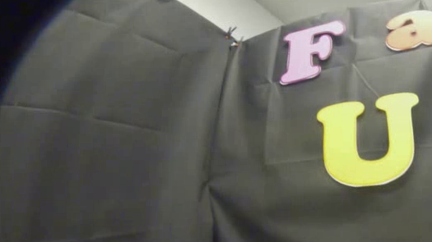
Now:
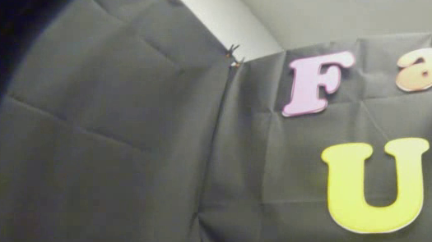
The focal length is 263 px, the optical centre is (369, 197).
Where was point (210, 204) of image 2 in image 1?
[218, 172]
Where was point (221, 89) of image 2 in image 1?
[223, 67]
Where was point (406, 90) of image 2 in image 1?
[395, 50]
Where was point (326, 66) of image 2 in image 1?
[318, 35]
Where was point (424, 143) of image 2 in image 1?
[413, 97]
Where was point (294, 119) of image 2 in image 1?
[291, 86]
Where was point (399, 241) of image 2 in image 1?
[394, 195]
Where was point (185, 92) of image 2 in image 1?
[187, 74]
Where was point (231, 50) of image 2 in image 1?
[229, 32]
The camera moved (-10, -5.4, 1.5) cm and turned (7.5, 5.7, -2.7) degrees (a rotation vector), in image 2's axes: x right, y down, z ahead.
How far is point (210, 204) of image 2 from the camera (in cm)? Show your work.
In image 1: (218, 172)
Lens distortion: too large to triangulate
Estimated depth ≈ 88.3 cm
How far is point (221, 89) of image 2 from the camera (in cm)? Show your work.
In image 1: (223, 67)
Lens distortion: too large to triangulate
Estimated depth ≈ 108.6 cm
